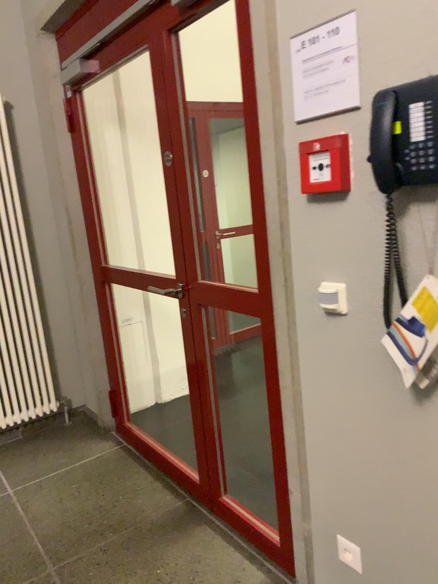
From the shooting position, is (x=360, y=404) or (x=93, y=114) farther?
(x=93, y=114)

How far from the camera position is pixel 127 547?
2.05 meters

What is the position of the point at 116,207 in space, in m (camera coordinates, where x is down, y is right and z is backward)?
(-0.51, -0.66, -3.14)

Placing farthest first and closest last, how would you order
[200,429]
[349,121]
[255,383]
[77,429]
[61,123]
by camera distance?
1. [255,383]
2. [77,429]
3. [61,123]
4. [200,429]
5. [349,121]

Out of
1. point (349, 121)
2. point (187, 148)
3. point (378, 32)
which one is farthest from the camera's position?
point (187, 148)

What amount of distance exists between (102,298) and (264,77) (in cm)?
185

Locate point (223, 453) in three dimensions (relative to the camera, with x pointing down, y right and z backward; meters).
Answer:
(0.94, 0.03, -2.70)

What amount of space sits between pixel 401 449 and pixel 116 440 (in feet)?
7.00

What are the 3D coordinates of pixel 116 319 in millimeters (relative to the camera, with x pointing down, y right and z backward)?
(222, -668, -3176)

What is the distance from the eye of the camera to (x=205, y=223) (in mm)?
2000

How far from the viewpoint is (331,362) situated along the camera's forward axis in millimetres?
1366

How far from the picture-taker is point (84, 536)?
2133 millimetres

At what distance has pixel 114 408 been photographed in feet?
9.71

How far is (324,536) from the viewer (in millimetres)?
1523

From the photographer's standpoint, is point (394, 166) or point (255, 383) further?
point (255, 383)

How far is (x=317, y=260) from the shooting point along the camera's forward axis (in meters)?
1.34

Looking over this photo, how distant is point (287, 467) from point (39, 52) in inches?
104

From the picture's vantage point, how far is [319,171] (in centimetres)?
123

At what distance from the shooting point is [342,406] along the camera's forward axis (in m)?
1.36

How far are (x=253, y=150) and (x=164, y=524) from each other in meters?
1.68

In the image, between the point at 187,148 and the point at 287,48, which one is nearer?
the point at 287,48

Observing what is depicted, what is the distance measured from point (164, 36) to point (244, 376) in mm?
2591

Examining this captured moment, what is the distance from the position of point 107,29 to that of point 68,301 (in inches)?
68.8
